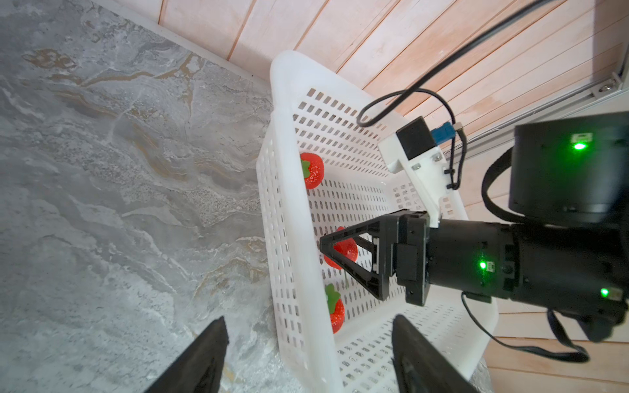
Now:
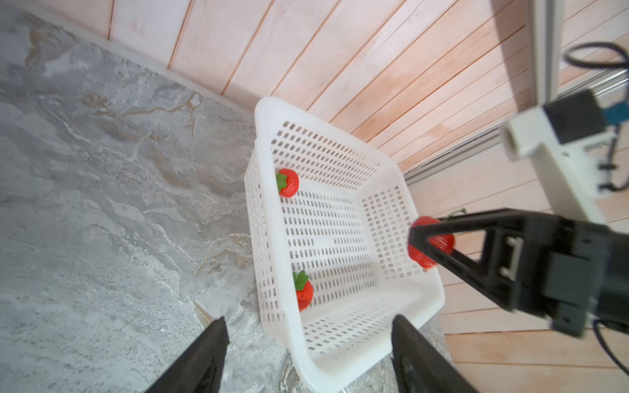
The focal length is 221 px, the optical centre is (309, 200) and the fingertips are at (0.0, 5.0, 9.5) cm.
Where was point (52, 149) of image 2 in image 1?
out of view
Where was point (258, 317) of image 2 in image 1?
[276, 343]
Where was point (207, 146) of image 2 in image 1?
[209, 124]
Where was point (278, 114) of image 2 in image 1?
[301, 77]
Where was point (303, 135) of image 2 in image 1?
[333, 108]
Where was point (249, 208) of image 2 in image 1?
[263, 204]
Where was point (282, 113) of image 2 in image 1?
[307, 75]
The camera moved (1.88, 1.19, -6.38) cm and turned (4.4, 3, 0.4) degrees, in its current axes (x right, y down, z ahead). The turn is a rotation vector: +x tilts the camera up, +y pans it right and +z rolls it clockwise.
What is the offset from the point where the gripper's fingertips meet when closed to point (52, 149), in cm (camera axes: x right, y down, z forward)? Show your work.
In image 1: out of view, so can't triangulate
Estimated depth ≈ 18.5 cm
Right of the camera ≈ -21.6 cm
Down from the camera ≈ -4.1 cm
From the fingertips = (right, down, depth) - fingertips = (-21.6, -4.1, 18.5) - (0.0, 5.0, 9.5) = (-21.6, -9.1, 9.0) cm
If I closed now, would that point be between the fingertips? no
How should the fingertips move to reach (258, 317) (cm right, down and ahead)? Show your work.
In image 1: (276, 343)
Lens distortion: small
With the camera's turn undone = (276, 343) rotated by (-4.4, -3, -0.4) degrees = (263, 370)
Disparity in y = 370 - 317 = 53 px
Pixels from centre = 370 - 200 = 170 px
Depth = (focal length · move down - pixels from centre · move ahead) / disparity = (221 · 1.19 - 170 · (-6.38)) / 53 = (262.99 - (-1084.6)) / 53 = 1347.59 / 53 = 25.4 cm
Right of the camera ≈ -5.7 cm
Down from the camera ≈ 12.5 cm
From the fingertips = (right, down, depth) - fingertips = (-5.7, 12.5, 25.4) - (0.0, 5.0, 9.5) = (-5.7, 7.5, 15.9) cm
If I closed now, would that point be between the fingertips? no
